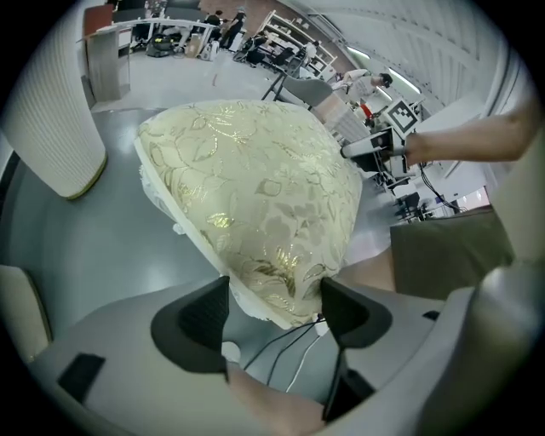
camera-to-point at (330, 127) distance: 1.22 m.
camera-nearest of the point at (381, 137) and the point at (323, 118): The point at (381, 137).
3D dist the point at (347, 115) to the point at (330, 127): 0.23 m.
